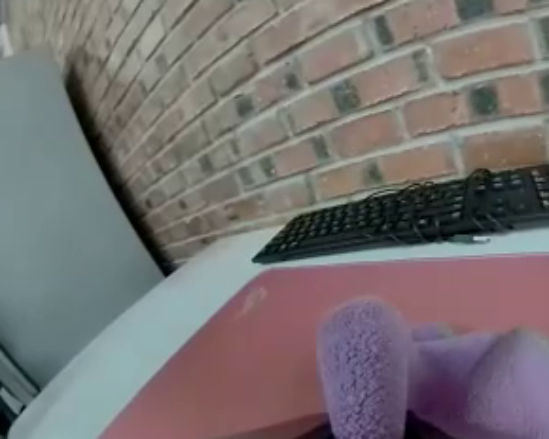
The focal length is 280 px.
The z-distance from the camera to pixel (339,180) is 45.6 cm.
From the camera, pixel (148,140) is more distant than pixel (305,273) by 44.3 cm.
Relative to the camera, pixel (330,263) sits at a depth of 31.0 cm.
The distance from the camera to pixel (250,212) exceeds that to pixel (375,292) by 41.4 cm.
